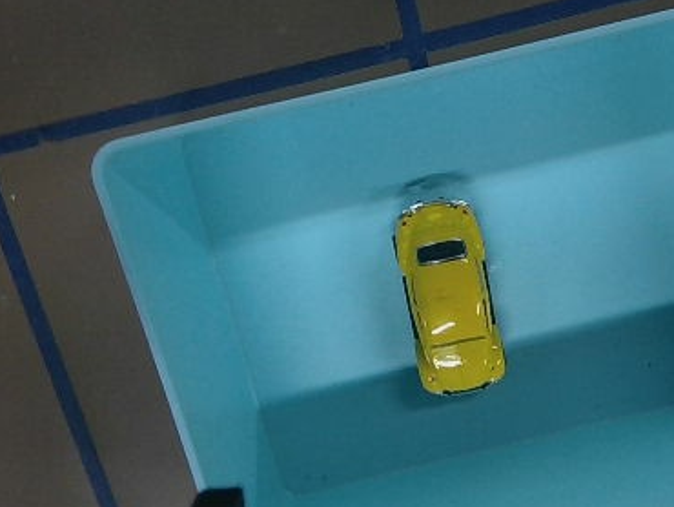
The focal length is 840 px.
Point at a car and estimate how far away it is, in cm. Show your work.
Position in the image: (438, 241)
Edges: (430, 200), (467, 390)
Apparent size = √((467 − 430)² + (390 − 200)²) = 194 px
Real size ≈ 10.7 cm
Distance from the camera = focal length × real size / apparent size = 840 × 10.7 / 194 = 46.3 cm
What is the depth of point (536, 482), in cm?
46.0
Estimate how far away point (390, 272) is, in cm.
46.9
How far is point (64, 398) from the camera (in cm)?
47.8
